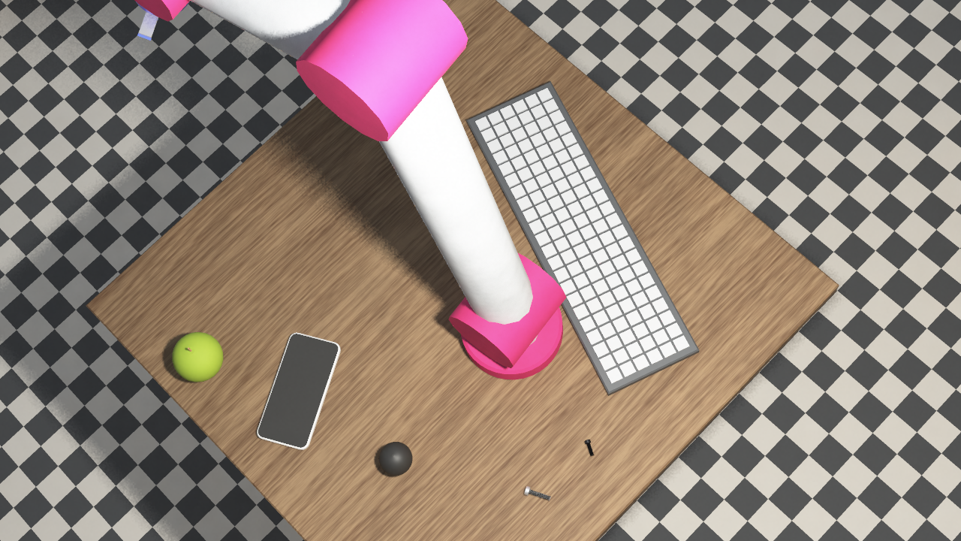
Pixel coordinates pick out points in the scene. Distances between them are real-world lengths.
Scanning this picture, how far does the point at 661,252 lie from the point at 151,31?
0.712m

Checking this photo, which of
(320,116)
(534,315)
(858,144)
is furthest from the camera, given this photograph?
(858,144)

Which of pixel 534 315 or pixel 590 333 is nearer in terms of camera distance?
pixel 534 315

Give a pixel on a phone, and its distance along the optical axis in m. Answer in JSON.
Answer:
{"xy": [299, 391], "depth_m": 1.681}

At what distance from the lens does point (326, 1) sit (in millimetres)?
1095

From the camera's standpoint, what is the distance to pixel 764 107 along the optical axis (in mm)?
2587

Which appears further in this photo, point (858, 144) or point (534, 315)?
point (858, 144)

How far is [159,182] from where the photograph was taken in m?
2.653

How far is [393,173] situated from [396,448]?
1.298 feet

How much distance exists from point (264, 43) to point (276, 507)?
1.364 meters

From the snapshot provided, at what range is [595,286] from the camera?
1.683m

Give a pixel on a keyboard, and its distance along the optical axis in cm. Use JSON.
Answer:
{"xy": [582, 239], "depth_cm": 170.6}

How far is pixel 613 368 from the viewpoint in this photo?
164.7cm

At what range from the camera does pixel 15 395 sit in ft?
8.287

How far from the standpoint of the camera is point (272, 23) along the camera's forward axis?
112.3 cm

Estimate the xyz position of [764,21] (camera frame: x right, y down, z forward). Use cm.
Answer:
(58.5, -51.2, 265.1)

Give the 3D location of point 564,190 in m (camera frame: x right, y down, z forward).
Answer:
(0.113, -0.108, 1.732)

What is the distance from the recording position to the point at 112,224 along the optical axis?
8.631 ft

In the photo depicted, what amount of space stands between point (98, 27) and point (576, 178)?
1480 mm
